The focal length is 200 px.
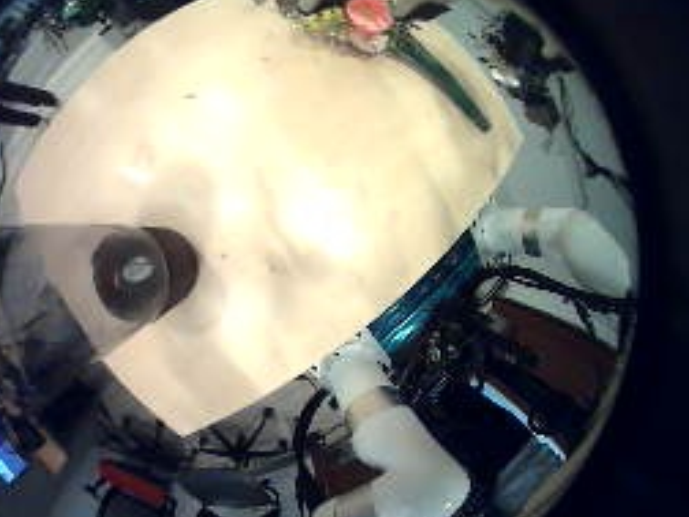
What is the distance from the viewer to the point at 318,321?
1.016 ft

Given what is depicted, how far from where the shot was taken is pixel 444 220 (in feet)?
1.232

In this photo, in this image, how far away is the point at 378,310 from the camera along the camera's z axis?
1.132 feet

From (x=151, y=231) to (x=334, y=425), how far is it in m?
1.637

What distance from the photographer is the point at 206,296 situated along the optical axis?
0.800 ft

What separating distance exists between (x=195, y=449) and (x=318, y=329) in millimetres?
1734

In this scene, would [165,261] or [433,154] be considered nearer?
[165,261]

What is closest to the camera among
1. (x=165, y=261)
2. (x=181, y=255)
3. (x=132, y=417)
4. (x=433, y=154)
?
(x=165, y=261)

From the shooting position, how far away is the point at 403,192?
33.9 cm

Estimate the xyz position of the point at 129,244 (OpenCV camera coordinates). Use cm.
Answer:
(-17.0, -1.4, 10.5)

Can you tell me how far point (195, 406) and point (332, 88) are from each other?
1.992ft

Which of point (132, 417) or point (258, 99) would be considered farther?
point (132, 417)

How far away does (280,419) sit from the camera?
1.067 meters

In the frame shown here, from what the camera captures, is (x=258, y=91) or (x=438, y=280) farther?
(x=438, y=280)

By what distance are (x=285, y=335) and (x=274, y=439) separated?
1.423 metres

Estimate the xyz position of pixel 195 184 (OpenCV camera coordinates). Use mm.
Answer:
(-198, -109, 224)

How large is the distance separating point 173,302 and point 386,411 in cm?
30.8

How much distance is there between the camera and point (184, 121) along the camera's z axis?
0.205 m

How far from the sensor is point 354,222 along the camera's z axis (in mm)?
313

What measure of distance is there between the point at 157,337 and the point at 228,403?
6.90 inches

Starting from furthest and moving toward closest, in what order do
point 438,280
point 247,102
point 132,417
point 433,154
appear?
1. point 132,417
2. point 438,280
3. point 433,154
4. point 247,102

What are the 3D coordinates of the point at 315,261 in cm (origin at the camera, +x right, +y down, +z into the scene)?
(-4.1, 0.4, 29.7)

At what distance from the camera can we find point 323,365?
1.188 ft
